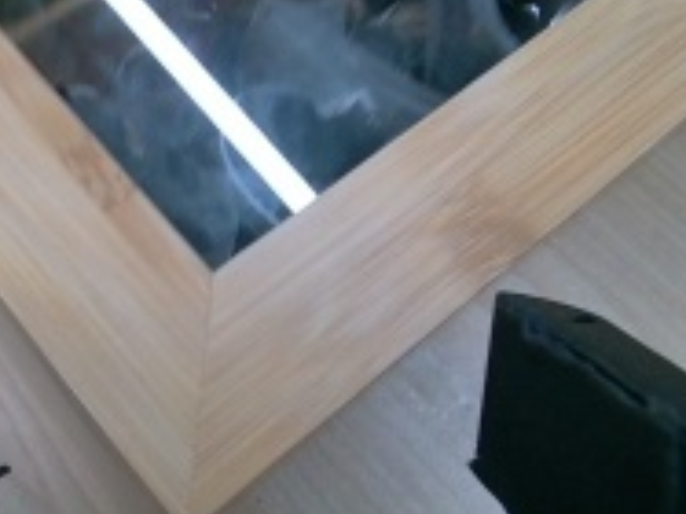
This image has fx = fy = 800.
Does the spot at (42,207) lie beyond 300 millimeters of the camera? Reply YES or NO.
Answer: NO.
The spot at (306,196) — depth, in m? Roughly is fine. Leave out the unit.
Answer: 0.14
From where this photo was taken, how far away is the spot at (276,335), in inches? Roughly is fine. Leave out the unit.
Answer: 4
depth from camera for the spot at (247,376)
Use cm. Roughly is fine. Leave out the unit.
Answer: 11
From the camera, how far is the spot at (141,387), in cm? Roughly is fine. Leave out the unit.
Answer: 10
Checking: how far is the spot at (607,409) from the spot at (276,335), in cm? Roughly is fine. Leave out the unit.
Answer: 4
